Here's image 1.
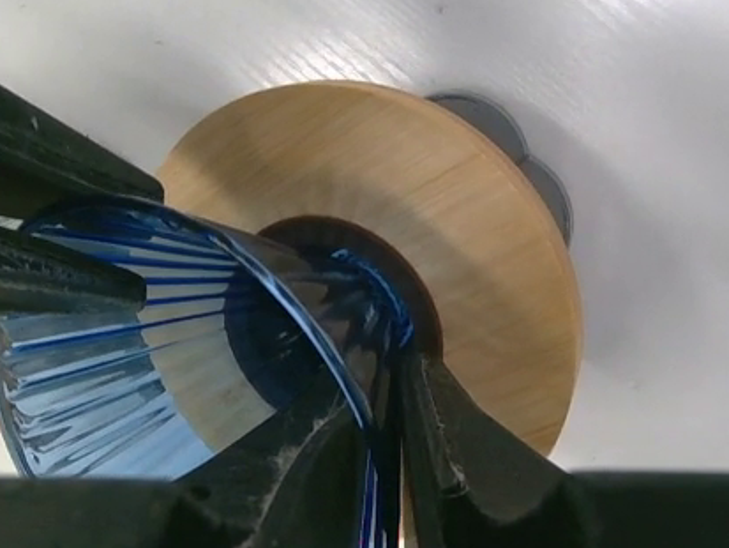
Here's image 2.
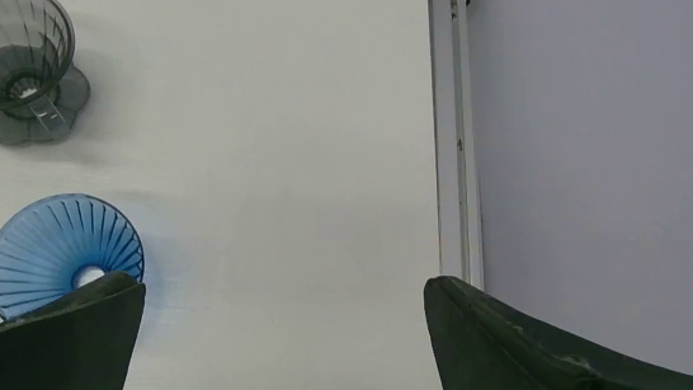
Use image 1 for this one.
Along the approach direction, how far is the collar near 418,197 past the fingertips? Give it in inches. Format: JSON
{"result_in": 1.1}
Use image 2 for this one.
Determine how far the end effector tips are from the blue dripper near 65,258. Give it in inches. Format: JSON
{"result_in": 10.7}
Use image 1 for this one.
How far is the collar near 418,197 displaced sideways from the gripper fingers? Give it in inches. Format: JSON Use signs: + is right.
{"right_in": 0.3}
